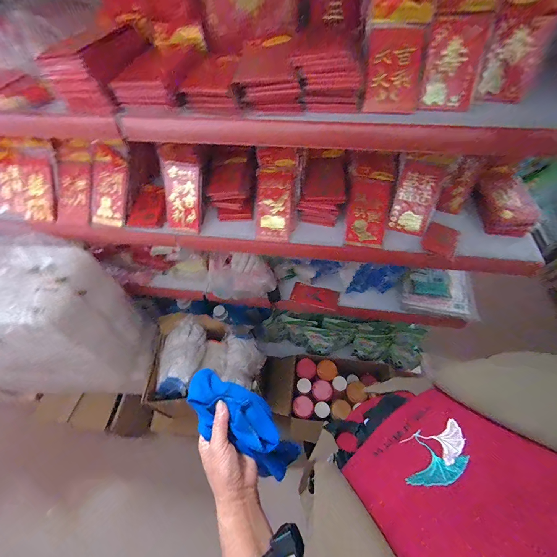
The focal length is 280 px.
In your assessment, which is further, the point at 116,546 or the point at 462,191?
the point at 116,546

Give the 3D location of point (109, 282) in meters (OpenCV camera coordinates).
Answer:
(-0.493, 0.012, 0.809)

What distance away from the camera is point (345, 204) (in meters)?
0.676

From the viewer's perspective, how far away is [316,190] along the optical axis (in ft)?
2.267

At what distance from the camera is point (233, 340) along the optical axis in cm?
90.9

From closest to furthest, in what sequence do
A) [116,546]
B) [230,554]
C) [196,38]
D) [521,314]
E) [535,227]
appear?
[230,554]
[196,38]
[535,227]
[521,314]
[116,546]

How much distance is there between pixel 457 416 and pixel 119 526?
51.09 inches

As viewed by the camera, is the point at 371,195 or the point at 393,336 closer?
the point at 371,195

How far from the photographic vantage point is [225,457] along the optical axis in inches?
14.38

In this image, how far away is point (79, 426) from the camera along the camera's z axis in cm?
111.6

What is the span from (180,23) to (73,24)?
18.1 cm

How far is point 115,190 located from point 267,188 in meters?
0.397

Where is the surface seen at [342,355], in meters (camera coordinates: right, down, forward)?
(0.280, 0.338, 1.211)

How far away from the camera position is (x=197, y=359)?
88.0 centimetres

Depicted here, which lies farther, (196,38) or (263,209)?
(263,209)

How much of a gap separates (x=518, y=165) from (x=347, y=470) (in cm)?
75.3

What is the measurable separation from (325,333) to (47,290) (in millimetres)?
906

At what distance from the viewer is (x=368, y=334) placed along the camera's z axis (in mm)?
1112

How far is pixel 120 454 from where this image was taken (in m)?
1.108

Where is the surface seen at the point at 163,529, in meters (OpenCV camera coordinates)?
(-0.424, 0.929, 1.024)

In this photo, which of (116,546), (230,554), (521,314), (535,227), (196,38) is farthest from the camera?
(116,546)

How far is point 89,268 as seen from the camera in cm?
73.8

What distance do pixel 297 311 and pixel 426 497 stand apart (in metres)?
0.822
